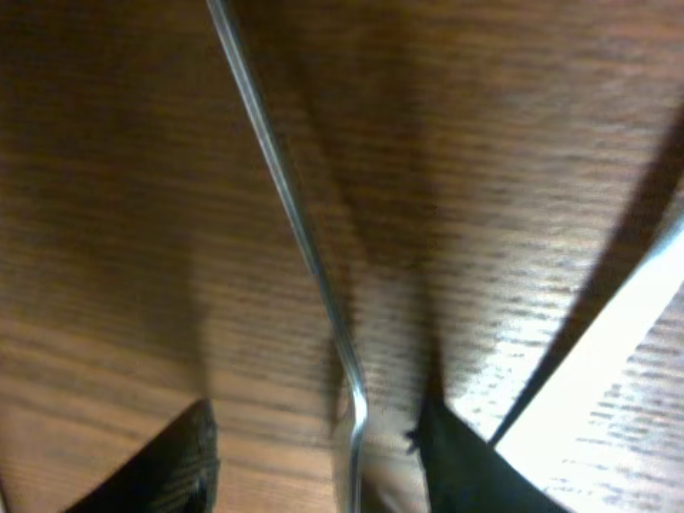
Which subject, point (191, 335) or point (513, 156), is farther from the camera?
point (191, 335)

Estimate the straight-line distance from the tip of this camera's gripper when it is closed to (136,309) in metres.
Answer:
0.044

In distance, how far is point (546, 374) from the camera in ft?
0.294

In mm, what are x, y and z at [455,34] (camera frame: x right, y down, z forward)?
(16, -32, 67)

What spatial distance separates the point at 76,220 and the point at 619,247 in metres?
0.098

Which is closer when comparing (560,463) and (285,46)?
(285,46)

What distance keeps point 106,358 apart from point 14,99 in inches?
2.22

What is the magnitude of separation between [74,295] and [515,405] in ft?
0.307

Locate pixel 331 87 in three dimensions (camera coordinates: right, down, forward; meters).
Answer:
(-0.002, -0.026, 0.072)

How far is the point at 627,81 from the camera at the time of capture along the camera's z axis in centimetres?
6.8

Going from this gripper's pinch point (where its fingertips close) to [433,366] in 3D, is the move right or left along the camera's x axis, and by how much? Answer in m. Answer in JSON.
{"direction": "right", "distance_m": 0.024}

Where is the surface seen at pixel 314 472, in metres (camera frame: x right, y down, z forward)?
(-0.007, 0.051, 0.109)

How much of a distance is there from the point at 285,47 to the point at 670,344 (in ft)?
0.271

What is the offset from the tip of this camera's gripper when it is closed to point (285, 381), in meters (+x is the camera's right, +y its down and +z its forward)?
(-0.006, -0.008, 0.003)

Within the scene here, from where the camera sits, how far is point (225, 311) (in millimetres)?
92

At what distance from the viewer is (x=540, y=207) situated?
7.6 cm

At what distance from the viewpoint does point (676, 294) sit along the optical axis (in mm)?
80

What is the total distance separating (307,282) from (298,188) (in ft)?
0.060

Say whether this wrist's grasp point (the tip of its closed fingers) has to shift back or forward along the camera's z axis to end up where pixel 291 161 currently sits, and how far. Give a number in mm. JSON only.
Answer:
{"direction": "back", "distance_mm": 17}

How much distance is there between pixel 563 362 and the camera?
8.8 cm

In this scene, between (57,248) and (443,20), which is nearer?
(443,20)

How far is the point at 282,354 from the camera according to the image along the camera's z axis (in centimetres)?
9.5

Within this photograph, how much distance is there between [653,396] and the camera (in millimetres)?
89

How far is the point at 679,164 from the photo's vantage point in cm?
7.1

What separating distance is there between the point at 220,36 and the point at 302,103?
0.054 feet
